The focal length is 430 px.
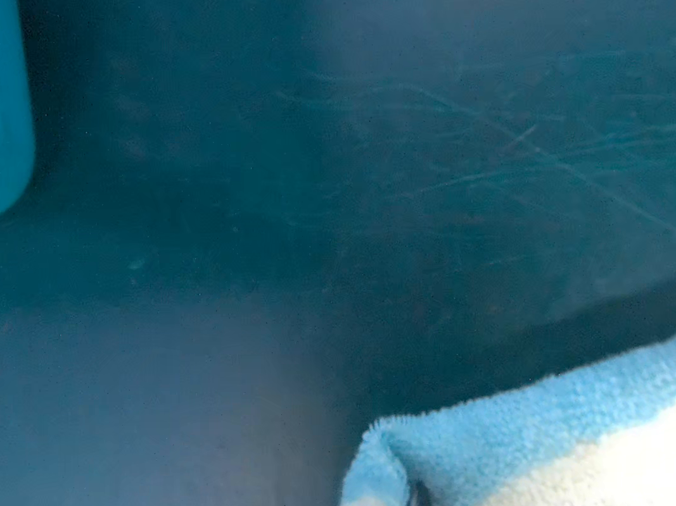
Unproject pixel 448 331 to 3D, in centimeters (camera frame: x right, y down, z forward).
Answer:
(2.4, 1.6, 8.9)

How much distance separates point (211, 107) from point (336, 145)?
3.1 centimetres

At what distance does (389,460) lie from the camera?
3.68 inches

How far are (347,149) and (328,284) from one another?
2.8 centimetres

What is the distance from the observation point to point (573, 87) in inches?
3.08

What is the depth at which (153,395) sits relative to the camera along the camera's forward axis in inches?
4.49

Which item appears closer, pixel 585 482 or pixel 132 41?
pixel 585 482

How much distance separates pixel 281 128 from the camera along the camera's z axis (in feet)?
0.323

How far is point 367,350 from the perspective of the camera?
9.6cm

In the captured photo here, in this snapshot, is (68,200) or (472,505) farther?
(68,200)

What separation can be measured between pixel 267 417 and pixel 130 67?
84 millimetres

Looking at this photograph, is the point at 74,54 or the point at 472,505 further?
the point at 74,54

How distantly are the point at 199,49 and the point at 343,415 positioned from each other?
0.085 m

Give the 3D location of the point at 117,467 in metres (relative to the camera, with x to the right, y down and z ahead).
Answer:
(-0.056, 0.052, 0.119)

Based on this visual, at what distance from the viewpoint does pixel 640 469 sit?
77 millimetres

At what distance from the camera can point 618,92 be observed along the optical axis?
0.076 meters

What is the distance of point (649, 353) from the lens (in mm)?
76

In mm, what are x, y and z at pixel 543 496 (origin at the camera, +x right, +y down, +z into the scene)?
(43, 48, 84)

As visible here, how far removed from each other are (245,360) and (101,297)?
41mm

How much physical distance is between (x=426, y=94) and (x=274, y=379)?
6.9 cm

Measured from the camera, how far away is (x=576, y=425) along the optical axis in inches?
3.19
